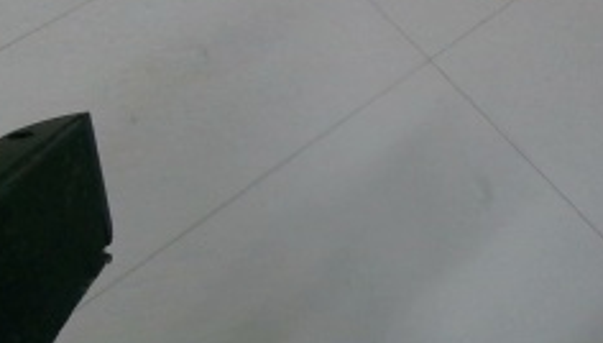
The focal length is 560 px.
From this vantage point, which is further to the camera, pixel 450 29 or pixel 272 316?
pixel 450 29

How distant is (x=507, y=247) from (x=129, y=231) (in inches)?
4.56

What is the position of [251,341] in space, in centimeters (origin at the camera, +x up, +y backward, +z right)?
(-4.8, -15.7, -1.4)

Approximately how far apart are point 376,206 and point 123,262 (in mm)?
78

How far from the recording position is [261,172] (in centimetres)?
17.8

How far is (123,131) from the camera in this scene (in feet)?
0.60

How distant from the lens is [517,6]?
0.669ft

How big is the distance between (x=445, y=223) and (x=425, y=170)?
0.062 feet

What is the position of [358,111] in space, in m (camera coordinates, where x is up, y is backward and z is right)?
(0.020, -0.187, 0.020)

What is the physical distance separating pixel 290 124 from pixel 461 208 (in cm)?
6.2

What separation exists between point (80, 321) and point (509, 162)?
14.0 centimetres

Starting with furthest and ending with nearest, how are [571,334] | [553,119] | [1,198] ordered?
[553,119]
[571,334]
[1,198]

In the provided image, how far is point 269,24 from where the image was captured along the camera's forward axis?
0.20m

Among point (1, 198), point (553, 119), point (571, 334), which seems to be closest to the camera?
point (1, 198)

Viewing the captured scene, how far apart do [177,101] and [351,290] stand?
8.5cm

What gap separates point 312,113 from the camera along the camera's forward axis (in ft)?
0.61

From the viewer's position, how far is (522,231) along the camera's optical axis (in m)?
0.17

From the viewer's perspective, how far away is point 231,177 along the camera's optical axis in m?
0.18

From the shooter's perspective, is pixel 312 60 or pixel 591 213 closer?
pixel 591 213

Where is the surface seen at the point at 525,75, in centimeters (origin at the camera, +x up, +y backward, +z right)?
(3.4, -19.2, 7.9)

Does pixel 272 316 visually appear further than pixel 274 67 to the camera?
No

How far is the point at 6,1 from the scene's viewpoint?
0.20 m

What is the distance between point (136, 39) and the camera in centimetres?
19.8
